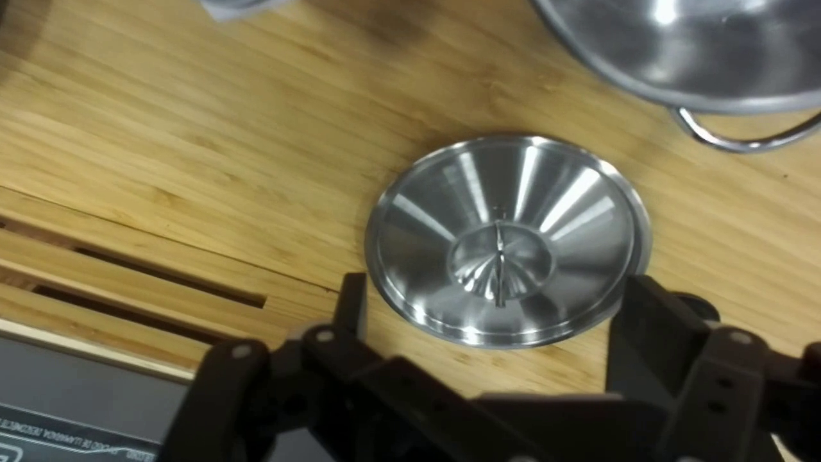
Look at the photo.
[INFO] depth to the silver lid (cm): 20.4
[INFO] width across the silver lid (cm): 12.2
